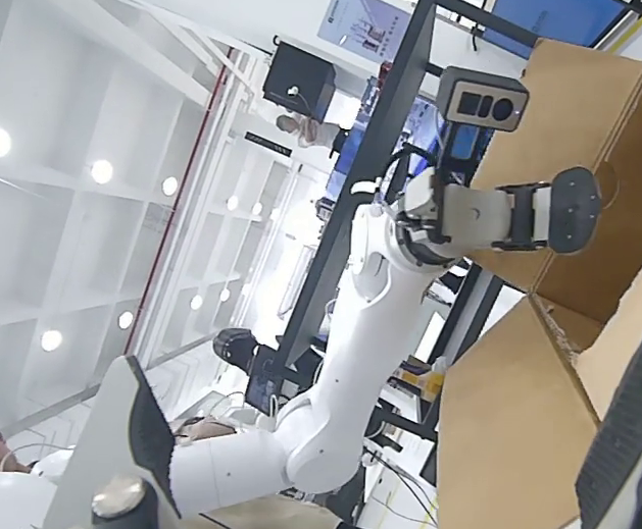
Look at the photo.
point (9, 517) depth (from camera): 41.3 centimeters
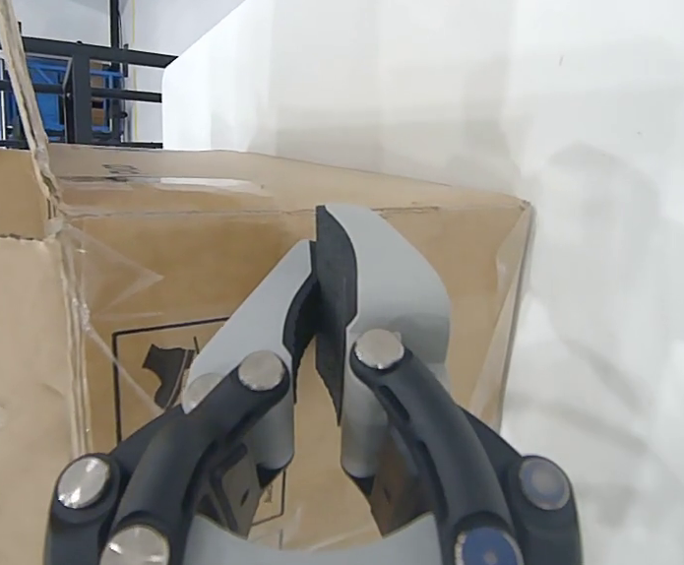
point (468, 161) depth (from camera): 20.6 centimeters
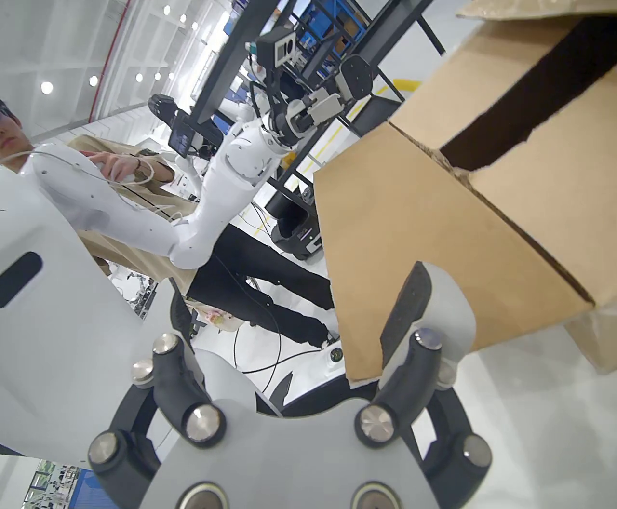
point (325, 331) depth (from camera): 117.7 centimeters
